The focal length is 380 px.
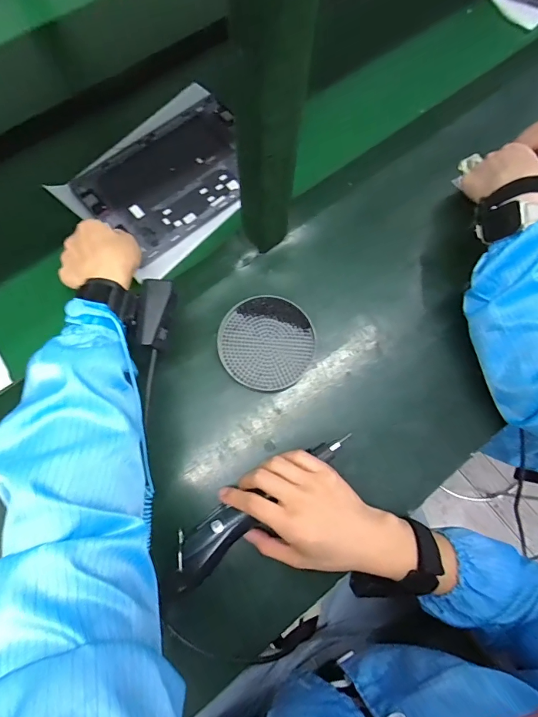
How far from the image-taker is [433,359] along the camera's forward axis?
465 mm

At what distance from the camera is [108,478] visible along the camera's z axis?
0.282 meters

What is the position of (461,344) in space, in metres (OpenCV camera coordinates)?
(0.232, -0.018, 0.461)

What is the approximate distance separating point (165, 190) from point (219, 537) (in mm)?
447

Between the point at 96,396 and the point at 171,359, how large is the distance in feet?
0.593

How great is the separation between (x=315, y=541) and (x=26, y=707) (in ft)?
0.769

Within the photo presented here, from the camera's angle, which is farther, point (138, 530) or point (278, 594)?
point (278, 594)

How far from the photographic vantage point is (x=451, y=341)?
46.6 cm

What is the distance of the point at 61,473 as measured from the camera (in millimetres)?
265

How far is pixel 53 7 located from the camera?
721 mm

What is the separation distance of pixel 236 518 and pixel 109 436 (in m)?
0.165

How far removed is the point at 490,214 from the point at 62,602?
52.1cm

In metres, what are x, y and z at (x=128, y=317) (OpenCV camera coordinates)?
(-0.136, -0.041, 0.366)

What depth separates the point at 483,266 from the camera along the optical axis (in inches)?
16.59

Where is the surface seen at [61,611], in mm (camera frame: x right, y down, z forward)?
(-117, 142, 221)

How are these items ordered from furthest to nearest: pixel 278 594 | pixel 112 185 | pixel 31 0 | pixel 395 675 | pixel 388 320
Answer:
pixel 31 0 > pixel 112 185 > pixel 388 320 > pixel 278 594 > pixel 395 675

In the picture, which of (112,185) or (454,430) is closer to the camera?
(454,430)

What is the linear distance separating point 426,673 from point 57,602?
0.297 meters

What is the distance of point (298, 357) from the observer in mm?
459

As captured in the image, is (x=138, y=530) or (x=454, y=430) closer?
(x=138, y=530)

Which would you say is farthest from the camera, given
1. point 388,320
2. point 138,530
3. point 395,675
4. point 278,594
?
point 388,320

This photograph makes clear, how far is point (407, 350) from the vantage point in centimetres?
47.1

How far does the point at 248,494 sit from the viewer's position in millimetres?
378
